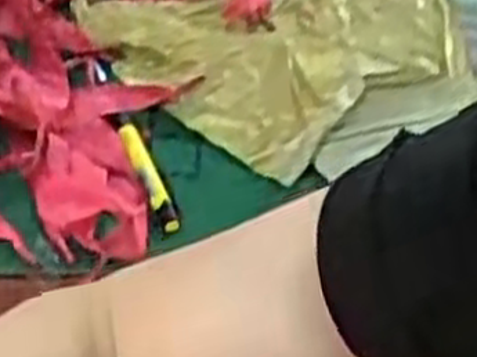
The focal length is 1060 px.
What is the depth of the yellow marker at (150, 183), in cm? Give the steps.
Edge pixels: (123, 119), (176, 233)
True size across the line of sight ≈ 7.0 cm
Size in the image = √((176 - 123)² + (233 - 119)²) = 126 px
Distance = focal length × true size / size in the image = 1060 × 7.0 / 126 = 58.9 cm
